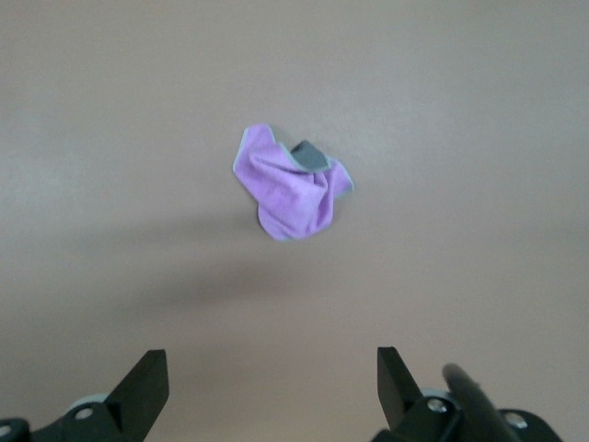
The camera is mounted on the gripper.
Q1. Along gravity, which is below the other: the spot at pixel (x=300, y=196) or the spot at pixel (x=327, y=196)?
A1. spot at pixel (x=327, y=196)

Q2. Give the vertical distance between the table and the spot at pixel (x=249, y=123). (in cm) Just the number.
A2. 0.0

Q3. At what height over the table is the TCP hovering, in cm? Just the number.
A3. 37.5

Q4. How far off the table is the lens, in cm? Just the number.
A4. 53.0

